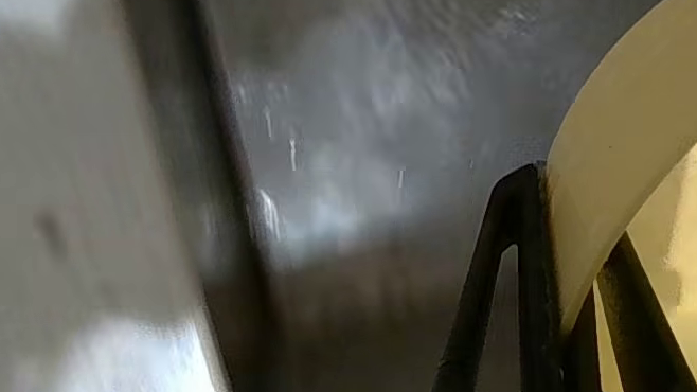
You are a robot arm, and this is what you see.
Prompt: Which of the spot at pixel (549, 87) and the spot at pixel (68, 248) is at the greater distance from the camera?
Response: spot at pixel (549, 87)

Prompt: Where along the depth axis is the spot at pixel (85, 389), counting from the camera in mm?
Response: 249

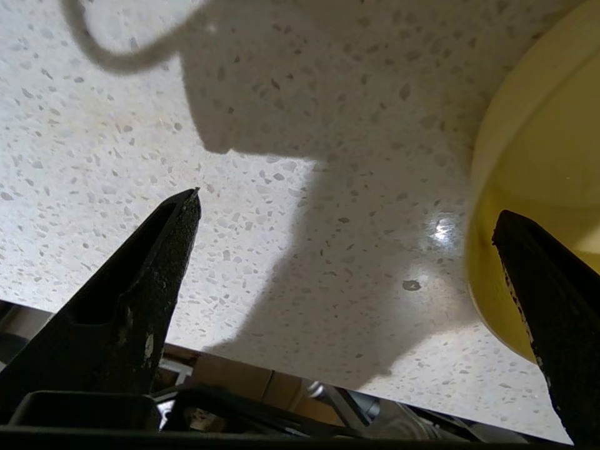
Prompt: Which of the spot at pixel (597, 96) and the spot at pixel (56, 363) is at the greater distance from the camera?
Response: spot at pixel (597, 96)

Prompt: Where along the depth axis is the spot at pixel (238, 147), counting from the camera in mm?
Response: 149

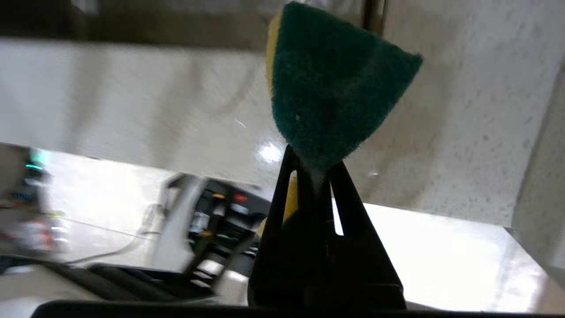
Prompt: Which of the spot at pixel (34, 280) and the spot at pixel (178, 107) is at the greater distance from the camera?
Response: spot at pixel (34, 280)

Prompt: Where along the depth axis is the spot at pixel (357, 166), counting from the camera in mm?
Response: 210

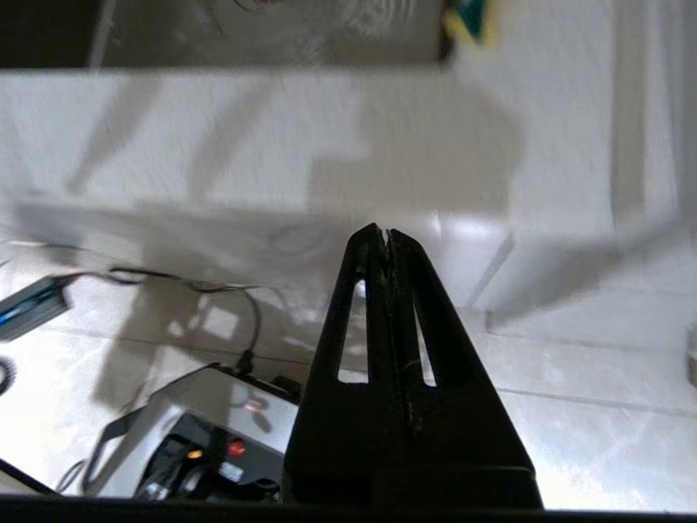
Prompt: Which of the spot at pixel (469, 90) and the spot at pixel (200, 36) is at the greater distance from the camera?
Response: spot at pixel (200, 36)

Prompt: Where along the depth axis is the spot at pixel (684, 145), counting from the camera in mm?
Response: 235

